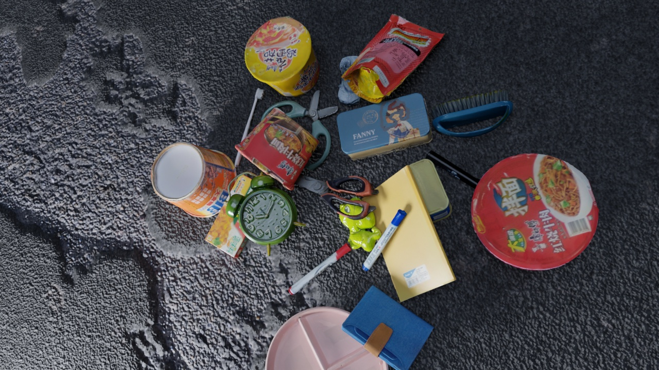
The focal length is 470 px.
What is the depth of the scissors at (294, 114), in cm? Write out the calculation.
Opposite edges: (271, 105), (324, 161)
True size across the line of sight ≈ 15.8 cm
Apparent size = √((324 − 271)² + (161 − 105)²) = 77 px
Distance = focal length × true size ÷ apparent size = 470 × 15.8 ÷ 77 = 96.4 cm
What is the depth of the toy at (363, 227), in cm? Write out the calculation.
Opposite edges: (352, 205), (368, 252)
True size across the line of sight ≈ 9.4 cm
Apparent size = √((368 − 352)² + (252 − 205)²) = 50 px
Distance = focal length × true size ÷ apparent size = 470 × 9.4 ÷ 50 = 88.4 cm
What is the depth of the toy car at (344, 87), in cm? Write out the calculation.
Opposite edges: (346, 56), (349, 105)
True size across the line of sight ≈ 9.9 cm
Apparent size = √((349 − 346)² + (105 − 56)²) = 49 px
Distance = focal length × true size ÷ apparent size = 470 × 9.9 ÷ 49 = 95.0 cm
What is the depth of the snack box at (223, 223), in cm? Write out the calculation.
Opposite edges: (253, 173), (219, 249)
True size across the line of sight ≈ 17.0 cm
Apparent size = √((253 − 219)² + (249 − 173)²) = 83 px
Distance = focal length × true size ÷ apparent size = 470 × 17.0 ÷ 83 = 96.3 cm
